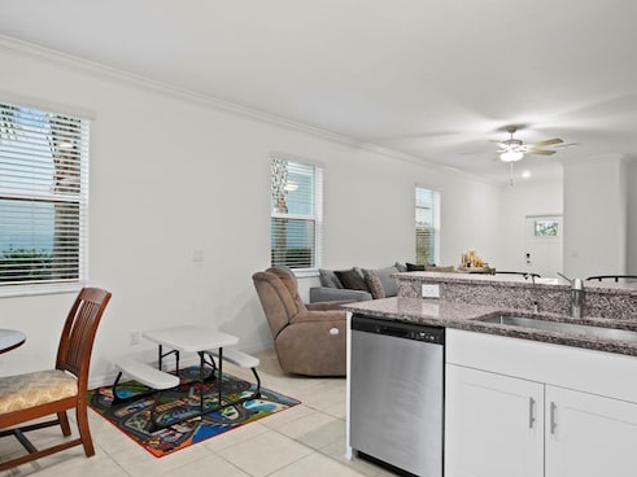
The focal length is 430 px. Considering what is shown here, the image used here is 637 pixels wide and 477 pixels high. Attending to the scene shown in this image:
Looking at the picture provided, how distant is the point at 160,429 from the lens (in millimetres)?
2922

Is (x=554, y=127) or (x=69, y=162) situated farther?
(x=554, y=127)

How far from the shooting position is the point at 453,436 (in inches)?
80.1

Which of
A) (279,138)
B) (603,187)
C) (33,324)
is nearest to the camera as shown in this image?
(33,324)

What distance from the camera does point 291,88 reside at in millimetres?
4180

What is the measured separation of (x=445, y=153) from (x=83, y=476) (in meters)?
6.22

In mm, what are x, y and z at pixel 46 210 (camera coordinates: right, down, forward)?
(-2186, -223, 3590)

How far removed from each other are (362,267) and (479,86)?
10.2ft

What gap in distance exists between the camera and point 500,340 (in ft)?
6.21

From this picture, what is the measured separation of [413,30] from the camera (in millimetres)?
2966

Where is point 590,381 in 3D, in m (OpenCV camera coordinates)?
(1.07, 0.56, 1.63)

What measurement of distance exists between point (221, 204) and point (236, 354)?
177cm

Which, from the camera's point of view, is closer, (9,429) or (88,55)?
(9,429)

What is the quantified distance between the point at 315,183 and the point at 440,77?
7.75 ft

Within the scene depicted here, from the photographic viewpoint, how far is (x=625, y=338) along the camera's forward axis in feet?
6.50

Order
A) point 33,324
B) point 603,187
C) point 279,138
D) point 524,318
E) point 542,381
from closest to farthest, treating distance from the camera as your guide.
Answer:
1. point 542,381
2. point 524,318
3. point 33,324
4. point 279,138
5. point 603,187

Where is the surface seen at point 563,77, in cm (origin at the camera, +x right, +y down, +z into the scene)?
(216, -142, 371)

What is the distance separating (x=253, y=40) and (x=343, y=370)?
2854 millimetres

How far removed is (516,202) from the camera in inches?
382

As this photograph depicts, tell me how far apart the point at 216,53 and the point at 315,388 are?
2.89m

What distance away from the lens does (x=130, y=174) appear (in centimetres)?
400

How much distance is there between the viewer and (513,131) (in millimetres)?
5455

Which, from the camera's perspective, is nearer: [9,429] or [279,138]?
[9,429]
